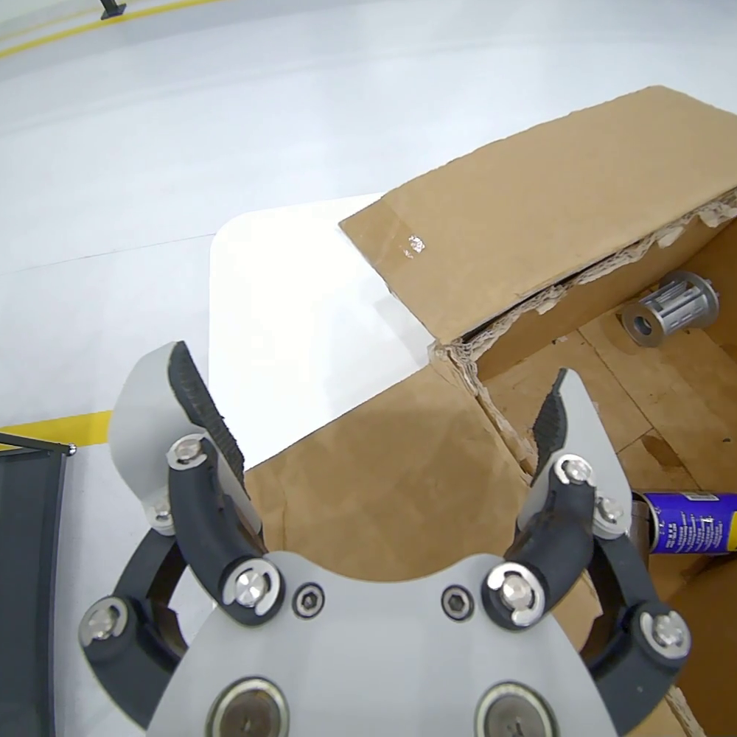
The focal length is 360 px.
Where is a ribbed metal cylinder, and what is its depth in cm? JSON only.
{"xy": [670, 312], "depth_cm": 28.9}
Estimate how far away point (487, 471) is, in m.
0.144
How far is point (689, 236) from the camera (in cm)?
23.6
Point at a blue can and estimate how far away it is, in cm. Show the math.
Location: (703, 524)
Edges: (706, 555), (707, 494)
Span in pixels = √((707 − 706)² + (555 − 494)²) = 61 px
Real span ≈ 4.2 cm
Depth = focal length × real span ÷ span in pixels = 360 × 4.2 ÷ 61 = 24.8 cm
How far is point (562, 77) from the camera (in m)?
1.495
